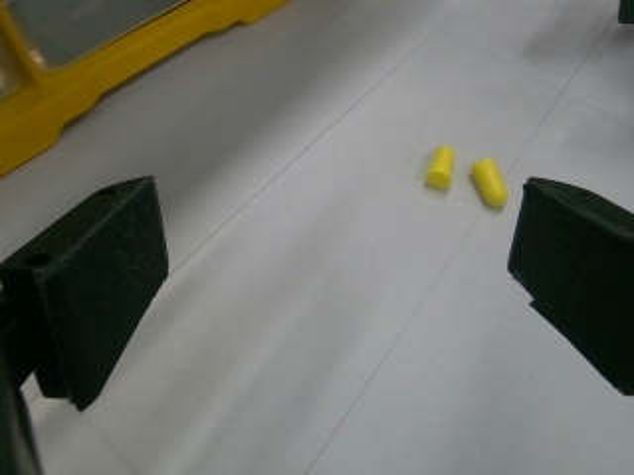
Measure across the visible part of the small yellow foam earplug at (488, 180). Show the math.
Actual size ≈ 2.5 cm
Opposite edges: (480, 160), (500, 206)
Size in the image = sqrt((500 - 480)^2 + (206 - 160)^2) = 50 px
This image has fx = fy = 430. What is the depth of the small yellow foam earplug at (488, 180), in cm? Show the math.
Distance from the camera = focal length * actual size / size in the image = 430 * 2.5 / 50 = 21.5 cm
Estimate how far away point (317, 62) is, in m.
0.263
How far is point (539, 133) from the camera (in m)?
0.250
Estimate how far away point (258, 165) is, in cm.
21.7
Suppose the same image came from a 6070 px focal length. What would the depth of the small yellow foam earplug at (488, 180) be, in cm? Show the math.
Distance from the camera = focal length * actual size / size in the image = 6070 * 2.5 / 50 = 303.5 cm
